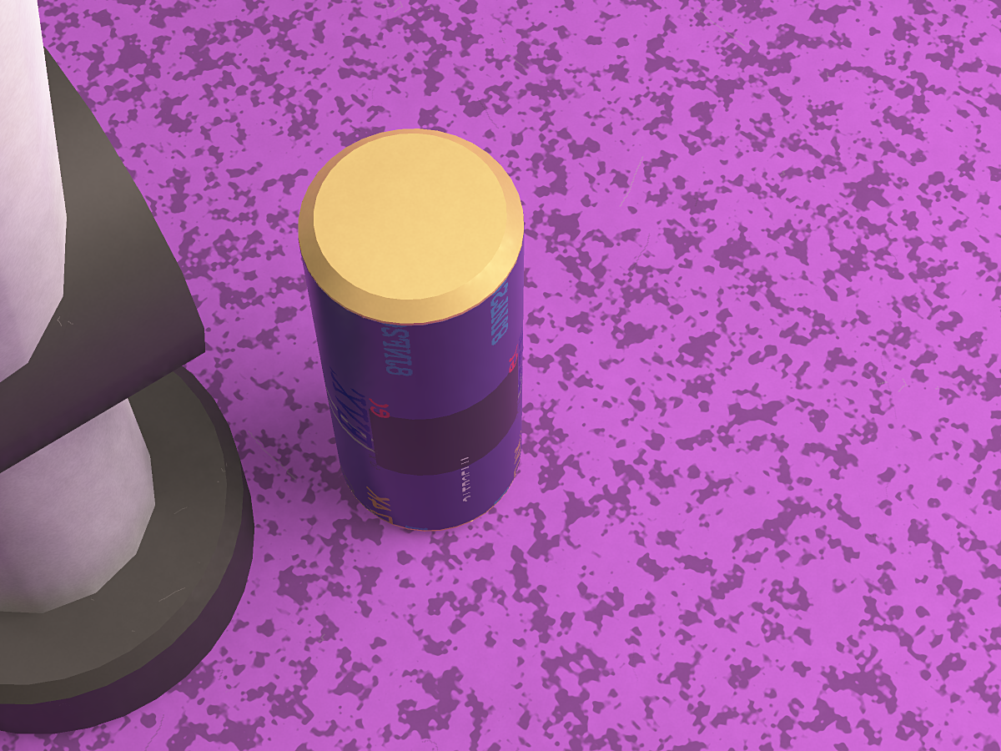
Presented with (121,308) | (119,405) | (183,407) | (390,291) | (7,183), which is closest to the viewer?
(7,183)

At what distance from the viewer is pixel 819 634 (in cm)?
56.2

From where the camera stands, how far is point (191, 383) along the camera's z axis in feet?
1.840

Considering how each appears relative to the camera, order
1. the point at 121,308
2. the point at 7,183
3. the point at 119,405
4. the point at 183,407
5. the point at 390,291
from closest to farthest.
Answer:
the point at 7,183
the point at 121,308
the point at 390,291
the point at 119,405
the point at 183,407

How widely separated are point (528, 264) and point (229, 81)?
117 millimetres

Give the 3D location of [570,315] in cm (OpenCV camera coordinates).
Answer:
(2.1, -1.8, 60.8)

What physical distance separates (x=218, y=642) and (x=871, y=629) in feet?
0.598

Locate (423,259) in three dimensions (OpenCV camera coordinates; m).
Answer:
(-0.018, -0.027, 0.462)

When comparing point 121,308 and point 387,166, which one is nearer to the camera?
point 121,308

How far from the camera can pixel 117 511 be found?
20.10 inches

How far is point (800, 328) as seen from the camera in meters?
0.605

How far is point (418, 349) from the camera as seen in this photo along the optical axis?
47.1cm

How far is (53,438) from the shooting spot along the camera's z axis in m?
0.442

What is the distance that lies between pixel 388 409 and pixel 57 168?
0.502 feet

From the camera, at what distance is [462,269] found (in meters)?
0.461

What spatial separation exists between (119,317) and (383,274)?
0.224 ft

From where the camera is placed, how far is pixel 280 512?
579mm

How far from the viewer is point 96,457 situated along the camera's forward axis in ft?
1.585

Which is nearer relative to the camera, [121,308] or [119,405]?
[121,308]

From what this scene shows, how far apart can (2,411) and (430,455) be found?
138 mm

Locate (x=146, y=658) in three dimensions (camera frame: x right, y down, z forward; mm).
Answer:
(-93, 74, 527)

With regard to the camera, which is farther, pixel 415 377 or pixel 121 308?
pixel 415 377

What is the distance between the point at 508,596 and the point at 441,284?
137 mm
